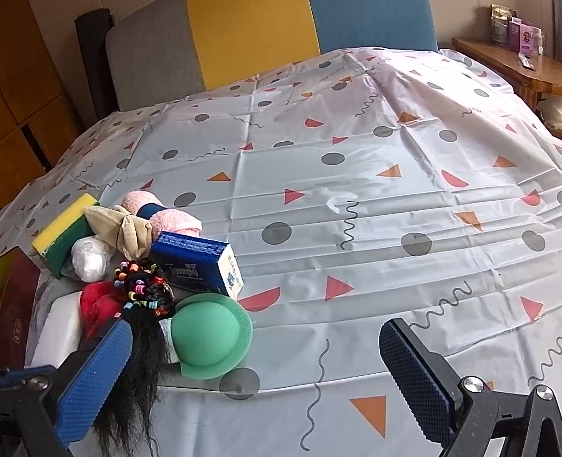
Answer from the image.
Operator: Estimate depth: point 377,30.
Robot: 69.0 centimetres
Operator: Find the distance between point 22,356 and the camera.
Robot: 21.8 centimetres
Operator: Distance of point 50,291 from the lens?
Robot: 28.9 centimetres
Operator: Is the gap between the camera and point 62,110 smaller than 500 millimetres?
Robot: no
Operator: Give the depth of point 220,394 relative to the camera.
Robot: 19.0 centimetres
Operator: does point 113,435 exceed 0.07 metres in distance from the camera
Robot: yes
